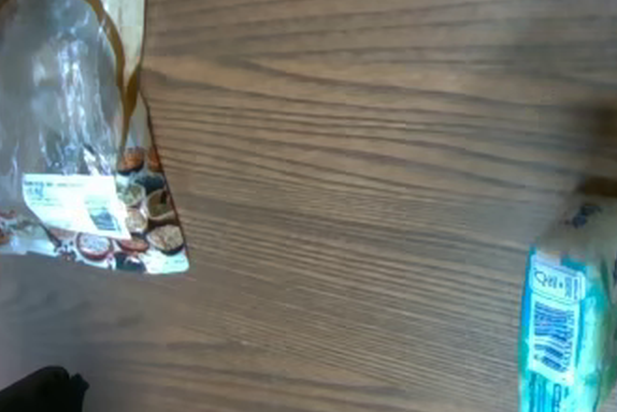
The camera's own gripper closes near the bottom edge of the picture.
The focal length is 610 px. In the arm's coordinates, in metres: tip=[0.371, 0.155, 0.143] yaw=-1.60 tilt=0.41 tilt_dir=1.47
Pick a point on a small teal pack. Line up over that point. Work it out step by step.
Small teal pack: at (582, 264)
Going straight down, the gripper lands at: (566, 130)
Error right in the picture ≈ 0.016 m
Error up in the picture ≈ -0.024 m
Picture right, in the arm's axes = (cos(yaw), sin(yaw)) = (cos(-1.60), sin(-1.60)) = (-0.029, -1.000)
Picture up, in the arm's axes = (-sin(yaw), cos(yaw)) = (1.000, -0.029)
Move = error right · picture right + error up · picture up = 0.016 · (-0.029, -1.000) + (-0.024) · (1.000, -0.029) = (-0.024, -0.015) m
Target = tip + move = (0.371, 0.155) + (-0.024, -0.015) = (0.347, 0.140) m
Distance to move = √((-0.024)² + (-0.015)²) = 0.028 m
Lined up already (within 0.02 m)? 0.028 ≥ 0.02, so no
